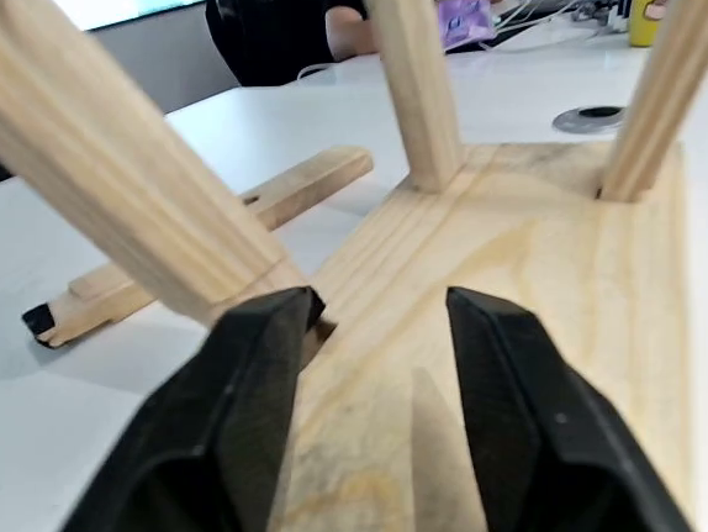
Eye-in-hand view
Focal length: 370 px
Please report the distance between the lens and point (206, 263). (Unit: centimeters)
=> Roughly 11.5 centimetres
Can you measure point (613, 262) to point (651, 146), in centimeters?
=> Roughly 5.9 centimetres
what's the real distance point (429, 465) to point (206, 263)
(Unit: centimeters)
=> Roughly 8.7 centimetres
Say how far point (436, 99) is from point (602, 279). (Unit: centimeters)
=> Roughly 12.2 centimetres
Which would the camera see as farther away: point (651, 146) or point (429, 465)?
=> Point (651, 146)
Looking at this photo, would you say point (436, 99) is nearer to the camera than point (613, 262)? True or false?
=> False
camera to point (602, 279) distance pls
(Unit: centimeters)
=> Roughly 14.1 centimetres
